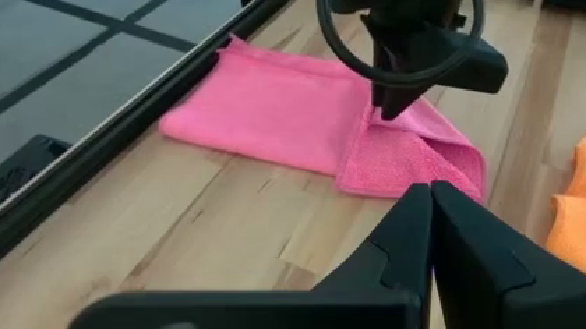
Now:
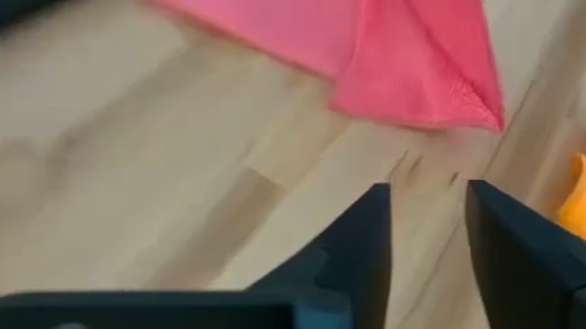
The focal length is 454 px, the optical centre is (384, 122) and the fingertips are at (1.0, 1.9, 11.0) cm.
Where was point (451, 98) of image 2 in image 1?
[436, 169]
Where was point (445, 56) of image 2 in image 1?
[424, 137]
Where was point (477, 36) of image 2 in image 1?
[446, 121]
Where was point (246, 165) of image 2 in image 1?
[283, 260]
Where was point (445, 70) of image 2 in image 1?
[426, 148]
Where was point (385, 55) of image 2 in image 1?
[376, 147]
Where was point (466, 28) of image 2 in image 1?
[437, 115]
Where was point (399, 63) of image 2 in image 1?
[388, 151]
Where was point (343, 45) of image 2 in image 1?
[342, 147]
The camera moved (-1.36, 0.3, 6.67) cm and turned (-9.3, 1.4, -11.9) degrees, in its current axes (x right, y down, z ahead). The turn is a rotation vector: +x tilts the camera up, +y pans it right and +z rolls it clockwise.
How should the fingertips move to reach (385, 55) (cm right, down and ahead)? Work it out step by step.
Match in image 1: (376, 147)
Lens distortion: small, but there's too little parallax to triangulate reliably
Depth by eye ≈ 34.5 cm
Right of the camera = (x - centre x) * depth / focal length = (385 - 384) * 34.5 / 454 = 0.1 cm
Down from the camera = (y - centre y) * depth / focal length = (55 - 122) * 34.5 / 454 = -5.1 cm
Offset = (right, down, depth) - fingertips = (0.1, -5.1, 34.5) - (1.0, 1.9, 11.0) = (-0.9, -7.0, 23.5) cm
Between the fingers? no
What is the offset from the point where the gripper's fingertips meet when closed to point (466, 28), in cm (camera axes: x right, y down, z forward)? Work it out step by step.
Match in image 1: (437, 115)
Lens distortion: small
Corrected for the turn = (437, 115) rotated by (9.3, -1.4, 11.9) degrees = (435, 51)
Parallax in x = 435 - 466 = -31 px
Pixels from centre = 435 - 384 = 51 px
Depth = (focal length * move right - pixels from centre * move ahead) / parallax = (454 * (-1.36) - 51 * 6.67) / (-31) = (-617.44 - 340.17) / (-31) = -957.61 / (-31) = 30.9 cm
Right of the camera = (x - centre x) * depth / focal length = (466 - 384) * 30.9 / 454 = 5.6 cm
Down from the camera = (y - centre y) * depth / focal length = (28 - 122) * 30.9 / 454 = -6.4 cm
Offset = (right, down, depth) - fingertips = (5.6, -6.4, 30.9) - (1.0, 1.9, 11.0) = (4.6, -8.3, 19.9) cm
Between the fingers? no
